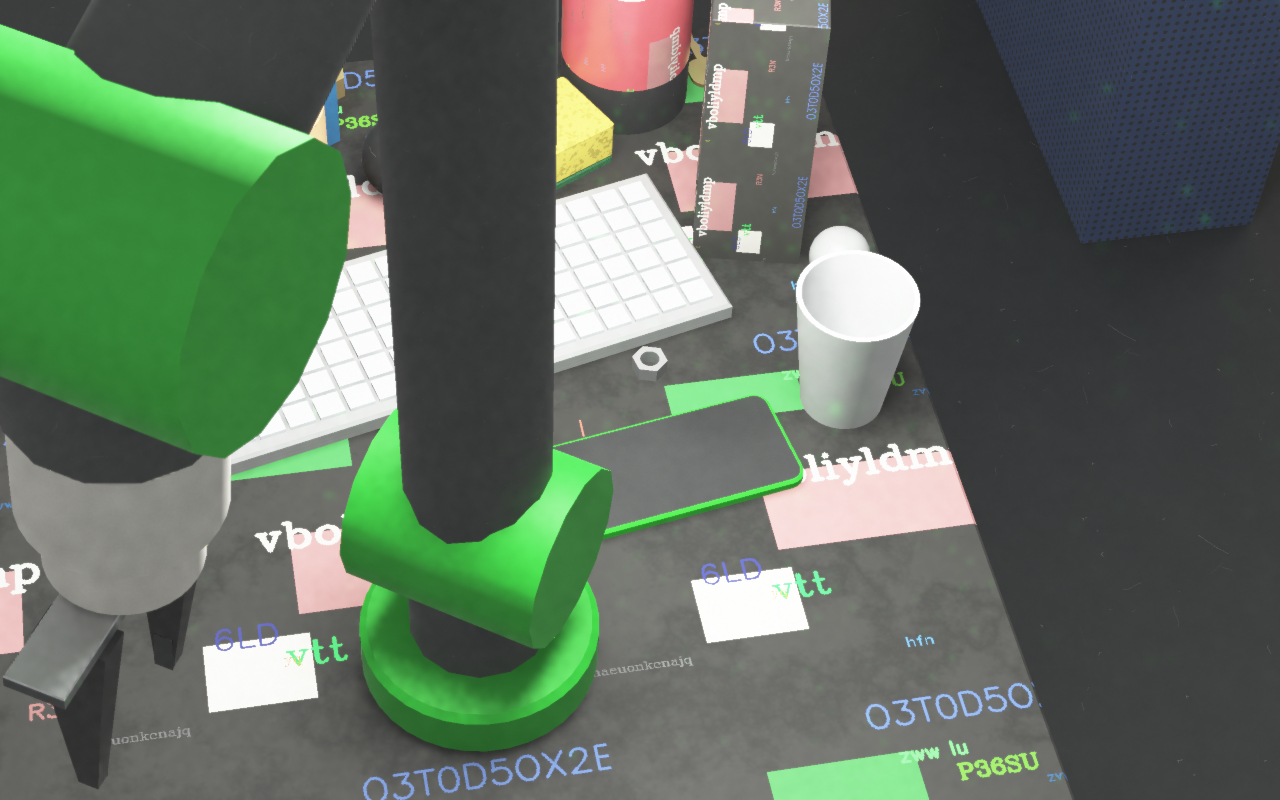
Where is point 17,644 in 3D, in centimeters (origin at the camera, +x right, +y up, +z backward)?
(-35.1, -13.8, -135.2)

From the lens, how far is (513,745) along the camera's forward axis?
51.84 inches

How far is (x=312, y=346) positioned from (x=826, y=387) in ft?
2.359

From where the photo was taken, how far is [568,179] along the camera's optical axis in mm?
1602

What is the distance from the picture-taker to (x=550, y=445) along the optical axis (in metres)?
1.202

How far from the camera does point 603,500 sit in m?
1.271

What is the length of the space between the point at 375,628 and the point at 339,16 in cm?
62.7

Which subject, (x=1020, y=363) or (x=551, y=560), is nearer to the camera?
(x=551, y=560)

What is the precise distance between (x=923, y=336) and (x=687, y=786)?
151.5cm

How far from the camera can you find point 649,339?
1.513 m

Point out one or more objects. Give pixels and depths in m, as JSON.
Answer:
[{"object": "cup", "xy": [858, 309], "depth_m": 1.475}, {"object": "nut", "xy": [649, 357], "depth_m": 1.505}]

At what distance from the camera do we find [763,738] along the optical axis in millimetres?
1333

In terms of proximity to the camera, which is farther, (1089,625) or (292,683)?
(1089,625)

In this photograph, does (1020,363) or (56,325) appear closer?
(56,325)

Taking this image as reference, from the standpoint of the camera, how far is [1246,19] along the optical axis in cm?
263.4

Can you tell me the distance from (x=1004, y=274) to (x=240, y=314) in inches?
86.94

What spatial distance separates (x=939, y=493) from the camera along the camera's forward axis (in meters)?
1.450

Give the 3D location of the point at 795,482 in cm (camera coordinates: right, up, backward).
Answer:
(9.3, -5.0, -144.3)
